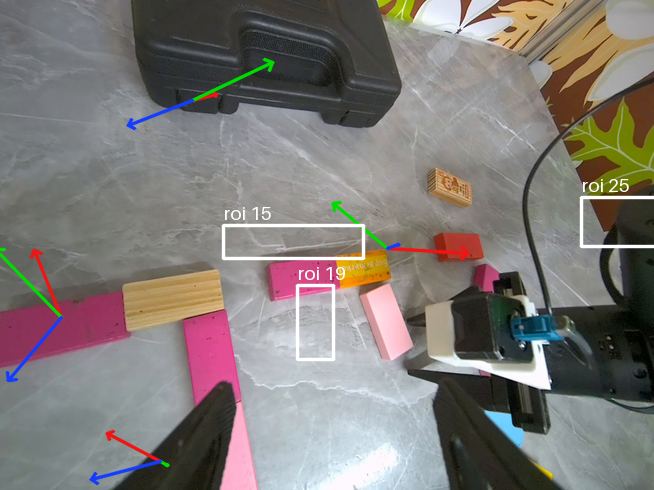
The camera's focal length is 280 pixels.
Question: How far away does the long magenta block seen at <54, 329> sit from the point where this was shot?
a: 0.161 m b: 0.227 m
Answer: a

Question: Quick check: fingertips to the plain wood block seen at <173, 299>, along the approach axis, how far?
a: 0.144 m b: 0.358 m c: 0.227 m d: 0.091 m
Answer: d

